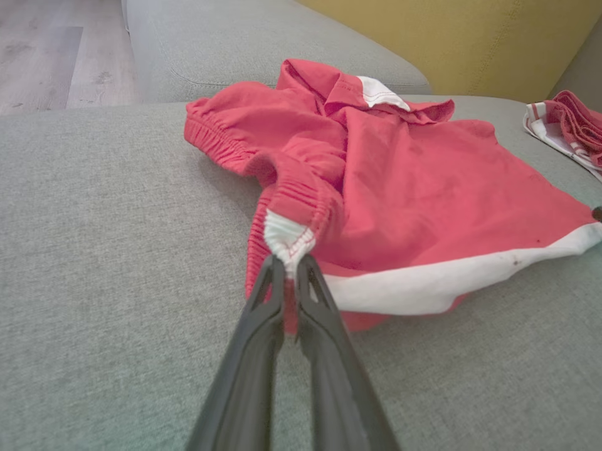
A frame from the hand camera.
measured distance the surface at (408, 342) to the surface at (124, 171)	20 cm
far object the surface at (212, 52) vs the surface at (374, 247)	The surface at (212, 52)
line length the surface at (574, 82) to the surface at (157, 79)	92 cm
